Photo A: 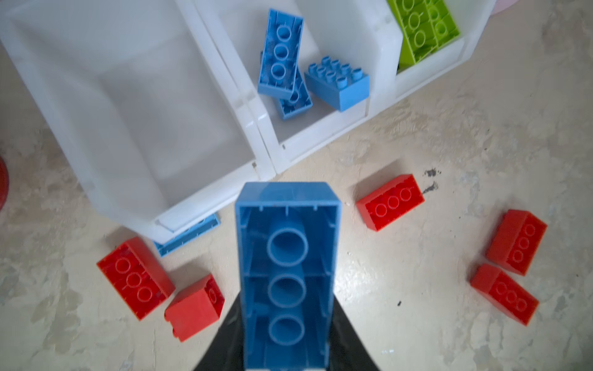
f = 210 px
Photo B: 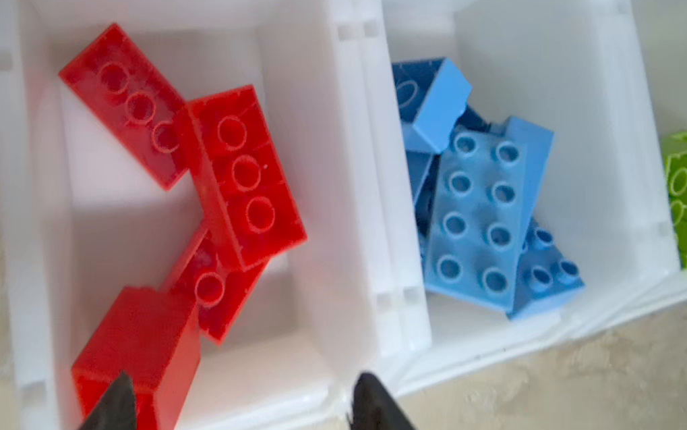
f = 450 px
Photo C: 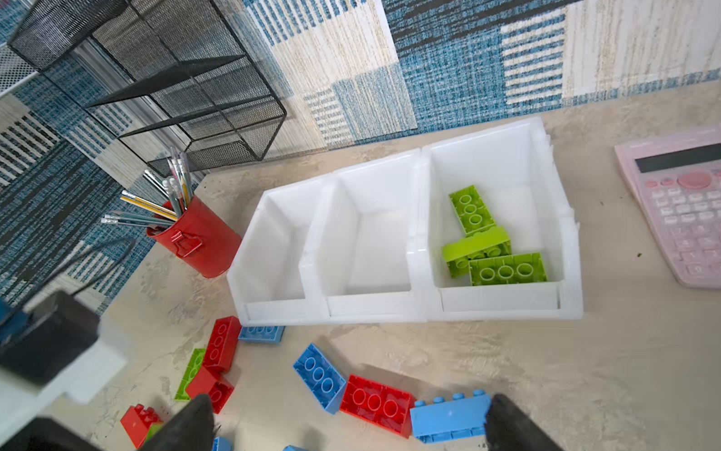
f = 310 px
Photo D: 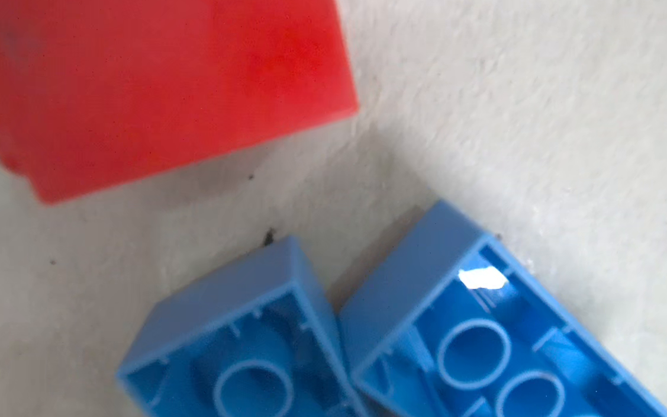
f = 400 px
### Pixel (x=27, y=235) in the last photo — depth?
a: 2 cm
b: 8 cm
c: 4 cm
b

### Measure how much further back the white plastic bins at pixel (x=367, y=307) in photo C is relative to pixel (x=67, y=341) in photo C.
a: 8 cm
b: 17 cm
b

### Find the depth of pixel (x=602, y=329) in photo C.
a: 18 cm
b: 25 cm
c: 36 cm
b

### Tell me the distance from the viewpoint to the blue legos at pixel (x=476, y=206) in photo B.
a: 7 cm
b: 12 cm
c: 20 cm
c

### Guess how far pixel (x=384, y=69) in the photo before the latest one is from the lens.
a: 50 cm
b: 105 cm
a

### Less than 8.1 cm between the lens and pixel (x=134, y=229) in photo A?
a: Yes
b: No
b

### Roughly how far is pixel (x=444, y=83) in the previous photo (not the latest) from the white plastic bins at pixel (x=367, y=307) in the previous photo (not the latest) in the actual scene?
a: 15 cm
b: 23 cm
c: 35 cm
c

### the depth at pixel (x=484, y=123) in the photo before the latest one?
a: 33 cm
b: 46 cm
b

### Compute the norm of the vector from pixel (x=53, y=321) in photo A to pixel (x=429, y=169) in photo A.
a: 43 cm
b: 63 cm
a

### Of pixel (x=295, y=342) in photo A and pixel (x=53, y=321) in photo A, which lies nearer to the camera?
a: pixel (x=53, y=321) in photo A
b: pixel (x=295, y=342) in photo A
b

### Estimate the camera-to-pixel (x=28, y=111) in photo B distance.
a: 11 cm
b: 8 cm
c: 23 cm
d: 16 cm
a

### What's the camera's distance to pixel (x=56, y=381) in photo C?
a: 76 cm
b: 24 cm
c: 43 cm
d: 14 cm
d

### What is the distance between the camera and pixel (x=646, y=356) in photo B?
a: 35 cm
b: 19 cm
a

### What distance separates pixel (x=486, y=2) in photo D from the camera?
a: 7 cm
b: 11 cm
a

